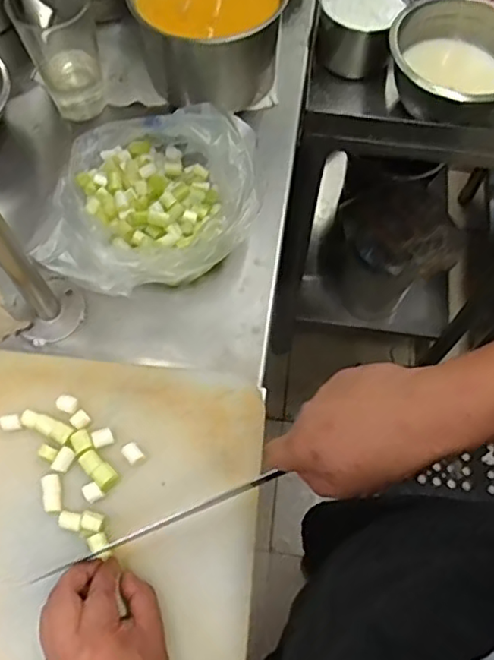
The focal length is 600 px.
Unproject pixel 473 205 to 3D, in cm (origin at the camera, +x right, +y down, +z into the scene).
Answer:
(62.5, -34.4, 164.7)

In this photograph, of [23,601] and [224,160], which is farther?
[224,160]

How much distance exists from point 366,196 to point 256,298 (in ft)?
1.889

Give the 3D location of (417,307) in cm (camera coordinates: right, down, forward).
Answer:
(36.9, -4.9, 128.8)

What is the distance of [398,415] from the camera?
1.251 ft

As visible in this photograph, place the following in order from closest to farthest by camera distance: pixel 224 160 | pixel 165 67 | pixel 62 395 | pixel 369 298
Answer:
pixel 62 395, pixel 224 160, pixel 165 67, pixel 369 298

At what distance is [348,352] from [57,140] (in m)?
0.958

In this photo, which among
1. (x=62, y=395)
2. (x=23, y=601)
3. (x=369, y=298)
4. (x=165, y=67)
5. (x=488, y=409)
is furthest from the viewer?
(x=369, y=298)

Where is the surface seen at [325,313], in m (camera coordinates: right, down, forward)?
(0.179, -0.038, 1.352)

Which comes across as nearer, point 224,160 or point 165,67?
point 224,160

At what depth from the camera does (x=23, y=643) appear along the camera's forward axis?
1.543 feet

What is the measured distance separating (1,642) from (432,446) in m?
0.367

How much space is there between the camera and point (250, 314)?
0.621 meters

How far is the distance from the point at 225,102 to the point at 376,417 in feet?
1.606

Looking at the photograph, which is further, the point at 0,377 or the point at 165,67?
the point at 165,67

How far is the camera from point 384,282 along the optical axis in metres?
1.136

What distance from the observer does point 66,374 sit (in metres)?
0.557

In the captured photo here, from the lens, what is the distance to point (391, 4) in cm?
76.9

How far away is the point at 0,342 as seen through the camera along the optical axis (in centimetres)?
59.3

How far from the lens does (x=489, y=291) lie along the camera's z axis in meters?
1.435

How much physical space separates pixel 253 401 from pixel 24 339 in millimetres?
242

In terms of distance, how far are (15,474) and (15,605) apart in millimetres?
106

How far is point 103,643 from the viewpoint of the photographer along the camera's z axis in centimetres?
39.9
